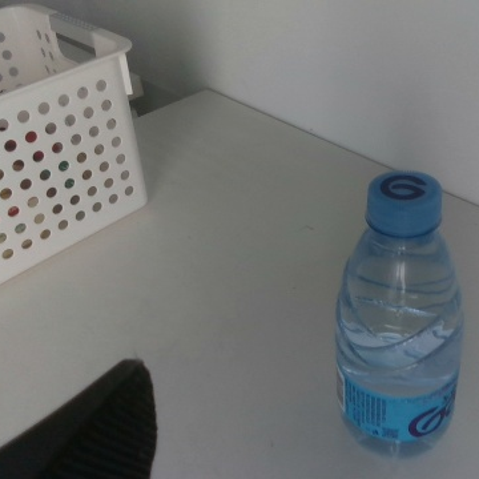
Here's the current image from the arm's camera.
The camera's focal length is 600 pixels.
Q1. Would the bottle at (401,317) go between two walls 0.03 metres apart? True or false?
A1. false

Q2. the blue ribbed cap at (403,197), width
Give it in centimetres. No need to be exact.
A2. 3 centimetres

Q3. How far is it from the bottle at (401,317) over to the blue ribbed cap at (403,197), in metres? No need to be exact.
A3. 0.06 metres

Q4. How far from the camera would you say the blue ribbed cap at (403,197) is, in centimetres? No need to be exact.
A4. 24 centimetres

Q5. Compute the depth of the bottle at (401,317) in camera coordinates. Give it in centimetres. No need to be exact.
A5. 27 centimetres

